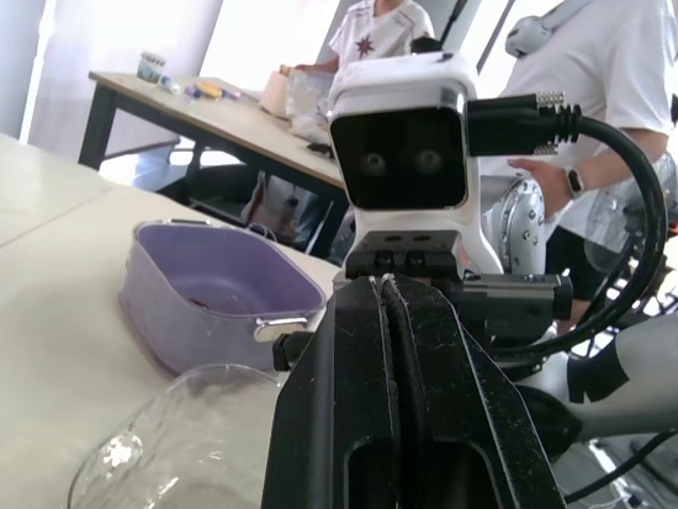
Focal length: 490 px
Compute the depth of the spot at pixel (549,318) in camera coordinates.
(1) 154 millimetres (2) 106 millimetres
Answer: (1) 154 millimetres
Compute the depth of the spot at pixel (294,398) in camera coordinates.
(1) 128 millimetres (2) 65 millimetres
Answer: (2) 65 millimetres
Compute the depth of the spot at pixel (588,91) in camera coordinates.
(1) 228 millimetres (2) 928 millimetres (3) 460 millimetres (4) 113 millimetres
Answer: (2) 928 millimetres
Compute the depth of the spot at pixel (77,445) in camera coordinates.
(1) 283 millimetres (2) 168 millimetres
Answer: (1) 283 millimetres
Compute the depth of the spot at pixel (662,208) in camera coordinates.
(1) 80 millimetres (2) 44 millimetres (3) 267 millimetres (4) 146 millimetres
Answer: (4) 146 millimetres
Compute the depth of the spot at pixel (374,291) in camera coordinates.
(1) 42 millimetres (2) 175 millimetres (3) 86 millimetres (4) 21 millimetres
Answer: (3) 86 millimetres
